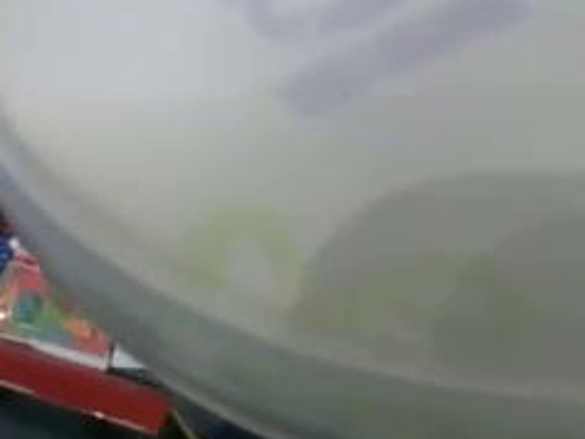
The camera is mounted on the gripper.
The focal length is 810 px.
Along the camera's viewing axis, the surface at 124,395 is 685 mm out.
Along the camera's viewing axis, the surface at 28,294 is 722 mm out.
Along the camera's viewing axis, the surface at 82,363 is 690 mm out.
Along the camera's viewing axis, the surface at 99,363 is 691 mm out.
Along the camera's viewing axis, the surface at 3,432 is 1080 mm out.
